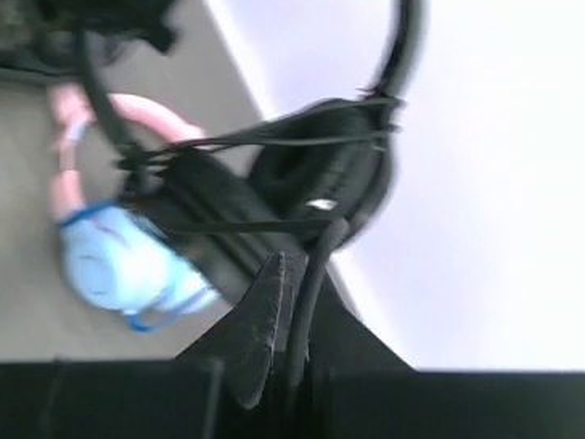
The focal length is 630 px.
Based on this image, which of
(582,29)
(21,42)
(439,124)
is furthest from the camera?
(439,124)

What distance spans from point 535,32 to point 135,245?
42.7cm

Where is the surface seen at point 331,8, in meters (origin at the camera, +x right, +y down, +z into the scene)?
(0.044, -0.235, 0.688)

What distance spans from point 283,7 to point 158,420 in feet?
2.389

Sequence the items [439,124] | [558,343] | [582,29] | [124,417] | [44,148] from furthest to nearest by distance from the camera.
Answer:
[558,343]
[439,124]
[582,29]
[44,148]
[124,417]

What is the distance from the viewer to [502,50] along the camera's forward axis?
2.044 ft

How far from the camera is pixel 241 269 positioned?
237 mm

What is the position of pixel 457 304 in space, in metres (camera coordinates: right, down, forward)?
(0.203, 0.104, 0.776)

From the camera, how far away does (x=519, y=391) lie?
0.034 meters

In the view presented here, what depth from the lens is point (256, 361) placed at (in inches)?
3.17

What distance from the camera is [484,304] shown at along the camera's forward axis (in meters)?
0.759

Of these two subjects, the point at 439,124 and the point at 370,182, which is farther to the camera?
the point at 439,124

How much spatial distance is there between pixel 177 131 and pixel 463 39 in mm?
307

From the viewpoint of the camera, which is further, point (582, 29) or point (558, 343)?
point (558, 343)

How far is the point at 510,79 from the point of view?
24.86 inches

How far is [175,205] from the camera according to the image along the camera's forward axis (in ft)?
0.771

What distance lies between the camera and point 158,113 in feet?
1.985

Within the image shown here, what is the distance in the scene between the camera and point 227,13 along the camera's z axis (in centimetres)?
75.1

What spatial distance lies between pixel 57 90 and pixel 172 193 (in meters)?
0.356

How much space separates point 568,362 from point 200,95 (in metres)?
0.527

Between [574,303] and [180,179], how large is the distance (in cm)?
59.9

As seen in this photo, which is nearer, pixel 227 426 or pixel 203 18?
pixel 227 426

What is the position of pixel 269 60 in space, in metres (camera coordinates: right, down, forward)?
(-0.028, -0.193, 0.753)
